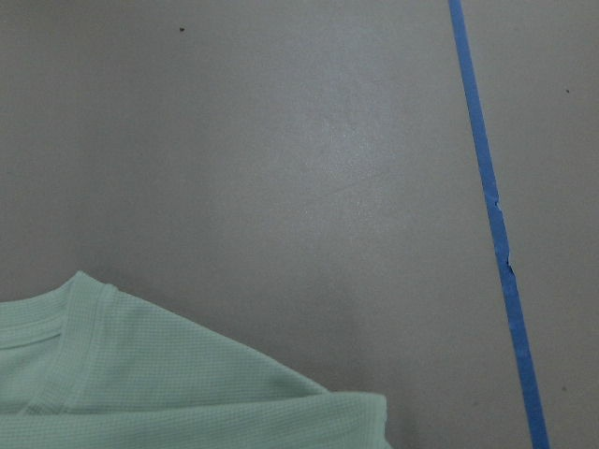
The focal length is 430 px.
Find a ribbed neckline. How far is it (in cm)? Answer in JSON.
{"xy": [69, 311], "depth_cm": 25.4}
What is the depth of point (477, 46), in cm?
33.7
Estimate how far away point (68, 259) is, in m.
0.27
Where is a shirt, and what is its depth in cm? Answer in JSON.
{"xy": [105, 369], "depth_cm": 24.4}
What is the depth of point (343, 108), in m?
0.31
